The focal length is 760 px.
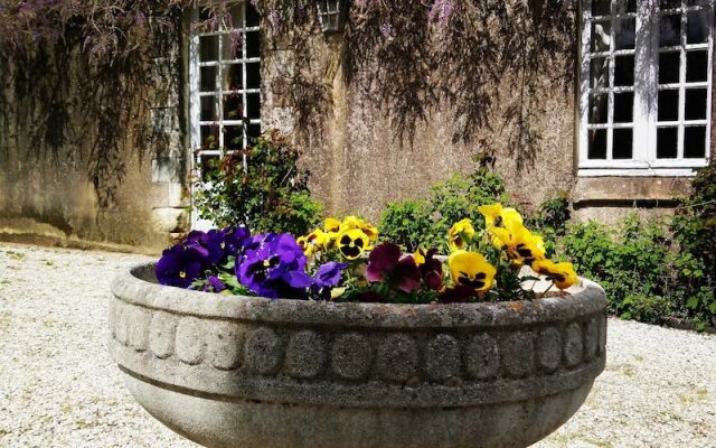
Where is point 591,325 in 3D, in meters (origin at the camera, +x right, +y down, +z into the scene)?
(0.55, 0.24, 1.78)

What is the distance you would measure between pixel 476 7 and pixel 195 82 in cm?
347

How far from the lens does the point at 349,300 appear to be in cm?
187

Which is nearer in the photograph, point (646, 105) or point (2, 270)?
point (646, 105)

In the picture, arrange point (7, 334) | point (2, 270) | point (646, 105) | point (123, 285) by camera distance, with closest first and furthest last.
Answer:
point (123, 285)
point (7, 334)
point (646, 105)
point (2, 270)

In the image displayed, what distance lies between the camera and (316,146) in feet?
25.2

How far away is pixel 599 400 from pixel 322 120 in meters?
4.58

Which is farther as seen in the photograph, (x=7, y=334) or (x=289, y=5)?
(x=289, y=5)

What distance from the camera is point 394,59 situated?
7.16 m

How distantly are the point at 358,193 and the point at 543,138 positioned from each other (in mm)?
1846

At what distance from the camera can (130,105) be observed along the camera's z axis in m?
8.92

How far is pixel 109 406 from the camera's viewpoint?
359 centimetres

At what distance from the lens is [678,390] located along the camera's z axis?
4004 millimetres

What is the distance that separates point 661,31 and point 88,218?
6.67 meters

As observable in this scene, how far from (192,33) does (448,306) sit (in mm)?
7649

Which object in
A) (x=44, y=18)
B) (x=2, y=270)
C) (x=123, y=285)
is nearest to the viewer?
(x=123, y=285)

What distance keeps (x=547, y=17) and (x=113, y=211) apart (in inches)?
214

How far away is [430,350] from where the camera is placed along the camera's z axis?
156 centimetres

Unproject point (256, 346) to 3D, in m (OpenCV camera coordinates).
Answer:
(-0.21, 0.26, 1.58)

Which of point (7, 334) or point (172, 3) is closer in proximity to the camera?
point (7, 334)

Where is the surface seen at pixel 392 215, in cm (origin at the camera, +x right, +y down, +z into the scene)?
(30, -7, 673)

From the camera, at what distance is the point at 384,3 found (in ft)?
23.4

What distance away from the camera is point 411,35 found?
23.3ft
